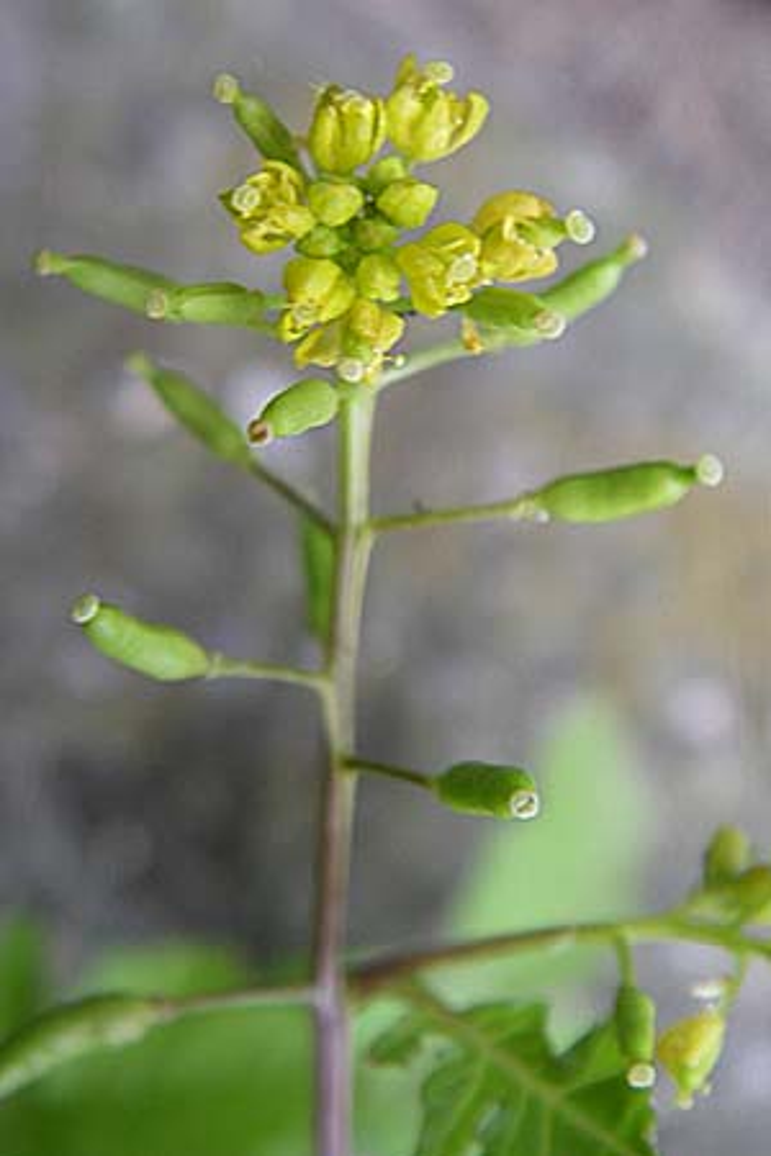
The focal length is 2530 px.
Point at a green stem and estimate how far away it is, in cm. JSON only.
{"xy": [456, 515], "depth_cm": 10.5}
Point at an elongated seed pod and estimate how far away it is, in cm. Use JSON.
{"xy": [618, 491], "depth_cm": 10.3}
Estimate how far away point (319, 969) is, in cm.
11.8
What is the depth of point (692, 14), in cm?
14.2
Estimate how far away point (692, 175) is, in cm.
14.9
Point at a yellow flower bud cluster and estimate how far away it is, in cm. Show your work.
Position in the image: (379, 217)
Edge pixels: (283, 273), (533, 193)
Span in pixels = sqrt((533 - 283)**2 + (273 - 193)**2) = 262 px
Actual span ~ 1.0 cm
Distance = focal length * actual span / span in pixels = 2530 * 1.0 / 262 = 9.7 cm
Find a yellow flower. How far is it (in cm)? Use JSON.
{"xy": [525, 235], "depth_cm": 9.8}
